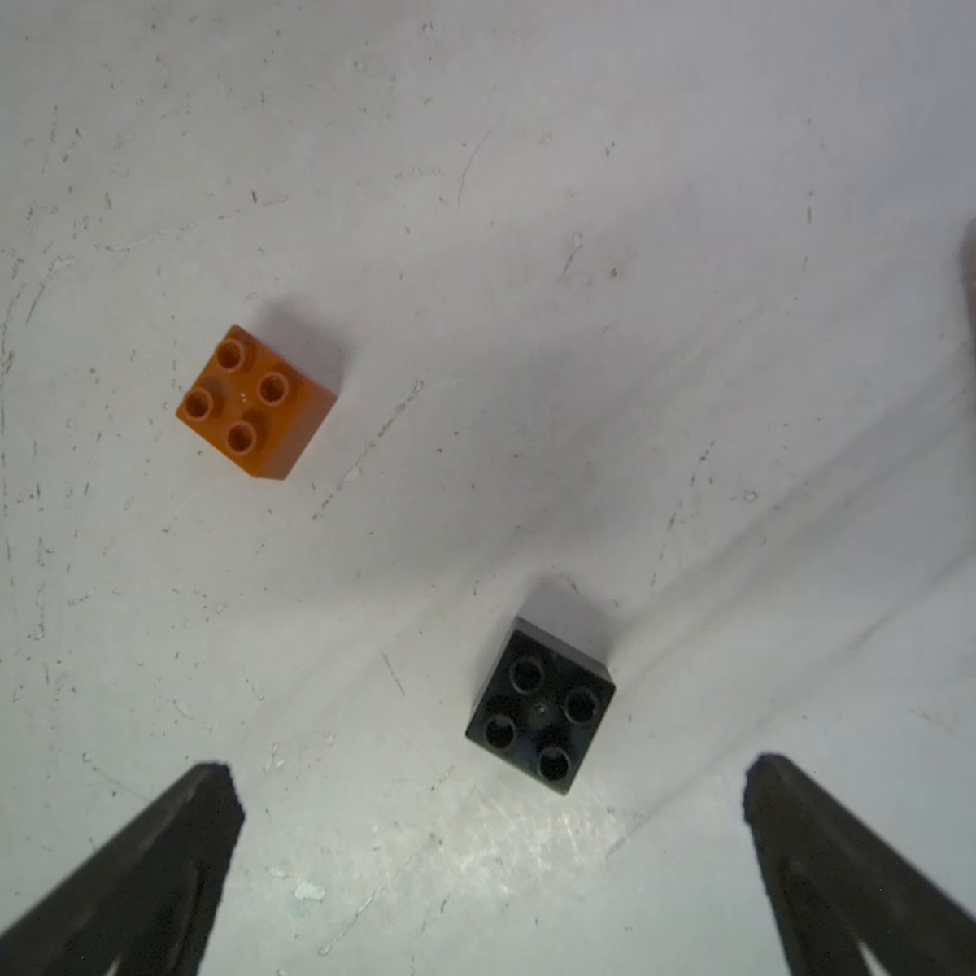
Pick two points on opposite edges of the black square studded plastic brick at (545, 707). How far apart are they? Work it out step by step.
Actual size: about 3.1 cm
Opposite edges: (489, 681), (594, 731)
Apparent size = sqrt((594 - 489)^2 + (731 - 681)^2) = 116 px
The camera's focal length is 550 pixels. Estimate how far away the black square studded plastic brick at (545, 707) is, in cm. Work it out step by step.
Distance from the camera = focal length * actual size / apparent size = 550 * 3.1 / 116 = 14.7 cm
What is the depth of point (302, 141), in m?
0.185
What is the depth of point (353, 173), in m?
0.183
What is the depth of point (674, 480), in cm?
17.0
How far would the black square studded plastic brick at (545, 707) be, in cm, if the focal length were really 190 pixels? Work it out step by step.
Distance from the camera = focal length * actual size / apparent size = 190 * 3.1 / 116 = 5.1 cm
